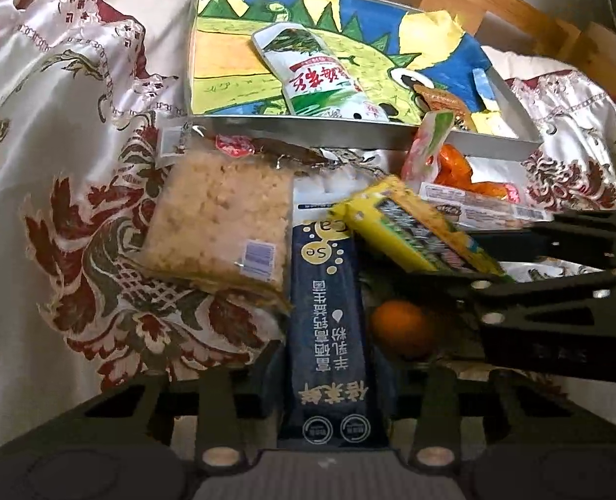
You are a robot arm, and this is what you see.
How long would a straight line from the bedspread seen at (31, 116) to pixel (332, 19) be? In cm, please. 36.0cm.
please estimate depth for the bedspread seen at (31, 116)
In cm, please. 14.7cm.
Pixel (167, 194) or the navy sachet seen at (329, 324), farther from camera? Pixel (167, 194).
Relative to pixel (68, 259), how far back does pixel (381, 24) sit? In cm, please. 24.8cm.
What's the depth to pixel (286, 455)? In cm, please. 5.9cm.
